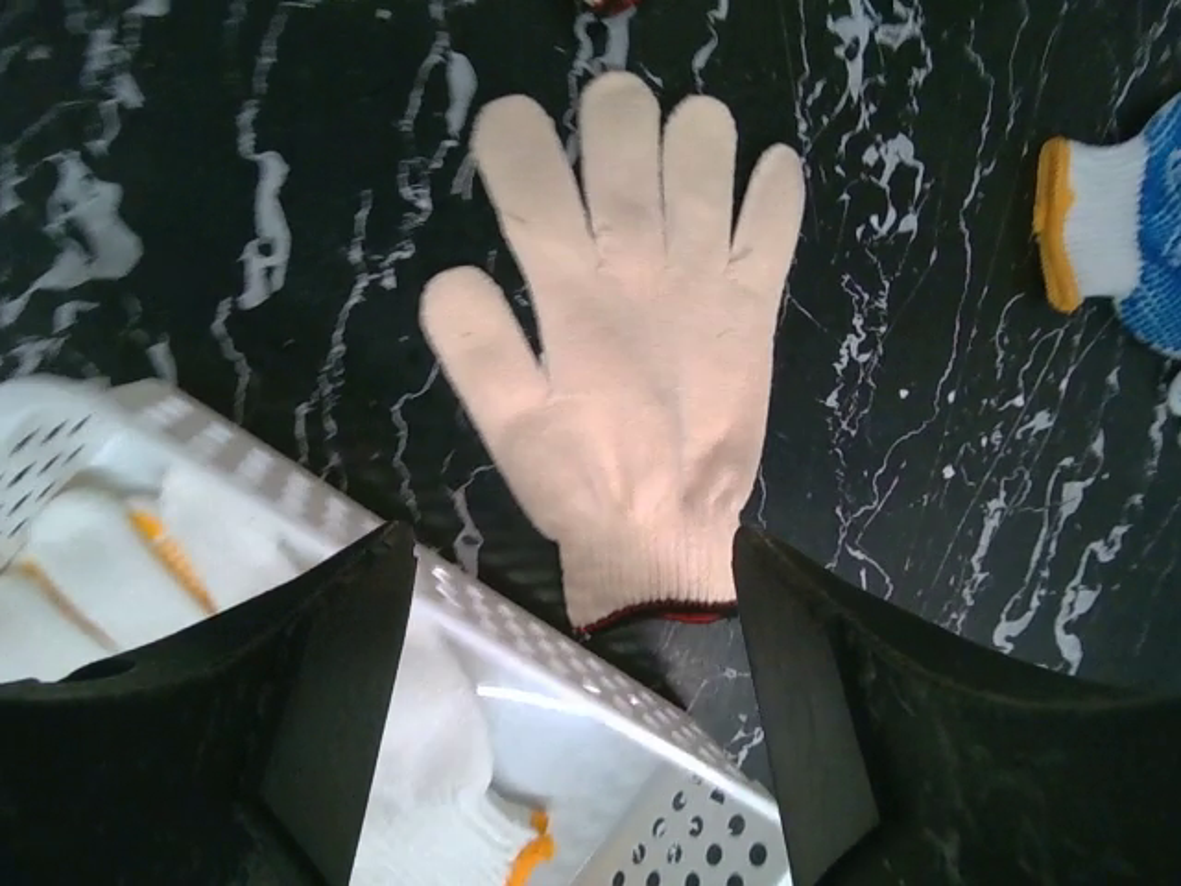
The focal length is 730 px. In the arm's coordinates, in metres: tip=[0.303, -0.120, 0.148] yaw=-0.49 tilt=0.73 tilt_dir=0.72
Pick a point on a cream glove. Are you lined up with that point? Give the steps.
Cream glove: pixel (624, 438)
Going straight down, the gripper lands at: (469, 432)
Offset right in the image ≈ 0.060 m
Offset up in the image ≈ -0.004 m
Image right, in the arm's axes = (cos(yaw), sin(yaw)) = (cos(-0.49), sin(-0.49)) = (0.882, -0.471)
Image up, in the arm's axes = (-sin(yaw), cos(yaw)) = (0.471, 0.882)
Move = offset right × image right + offset up × image up = 0.060 × (0.882, -0.471) + (-0.004) × (0.471, 0.882) = (0.051, -0.032) m
Goal = tip + move = (0.303, -0.120) + (0.051, -0.032) = (0.354, -0.152) m
Length of the move = √(0.051² + (-0.032)²) = 0.060 m
Lined up (within 0.02 m)? 0.060 ≥ 0.02, so no
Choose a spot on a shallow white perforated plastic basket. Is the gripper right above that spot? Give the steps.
Shallow white perforated plastic basket: pixel (650, 807)
Going straight down, the gripper lands at: (469, 432)
Offset right in the image ≈ 0.073 m
Offset up in the image ≈ -0.171 m
Image right, in the arm's axes = (cos(yaw), sin(yaw)) = (cos(-0.49), sin(-0.49)) = (0.882, -0.471)
Image up, in the arm's axes = (-sin(yaw), cos(yaw)) = (0.471, 0.882)
Move = offset right × image right + offset up × image up = 0.073 × (0.882, -0.471) + (-0.171) × (0.471, 0.882) = (-0.016, -0.185) m
Goal = tip + move = (0.303, -0.120) + (-0.016, -0.185) = (0.287, -0.305) m
Length of the move = √((-0.016)² + (-0.185)²) = 0.186 m
Lined up (within 0.02 m)? 0.186 ≥ 0.02, so no
